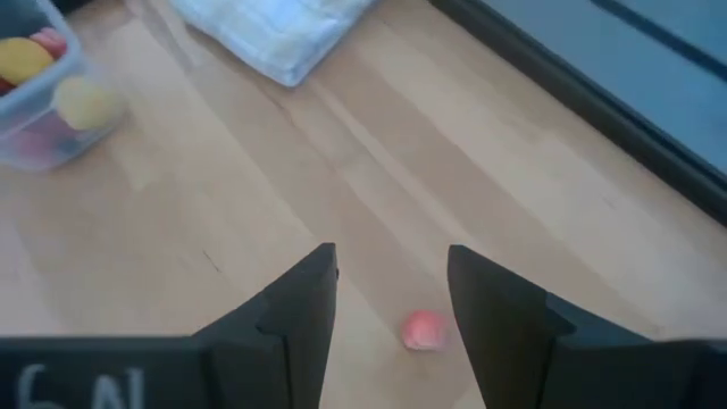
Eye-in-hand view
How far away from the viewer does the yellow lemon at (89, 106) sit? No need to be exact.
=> Looks like 30 cm.
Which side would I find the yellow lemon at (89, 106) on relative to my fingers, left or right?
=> Looks like left.
